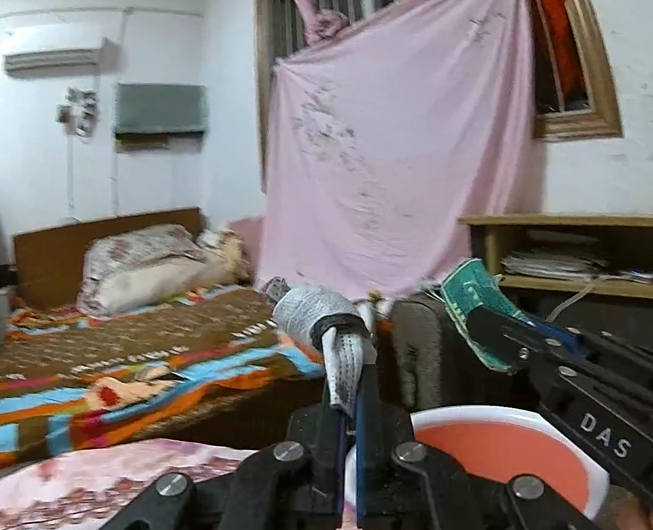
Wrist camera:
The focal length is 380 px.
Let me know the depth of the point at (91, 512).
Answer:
Roughly 8 in.
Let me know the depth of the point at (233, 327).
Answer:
Roughly 49 in.
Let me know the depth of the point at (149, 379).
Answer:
Roughly 32 in.
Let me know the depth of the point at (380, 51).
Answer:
Roughly 51 in.
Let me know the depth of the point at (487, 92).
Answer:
Roughly 39 in.
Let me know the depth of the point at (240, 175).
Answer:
Roughly 87 in.
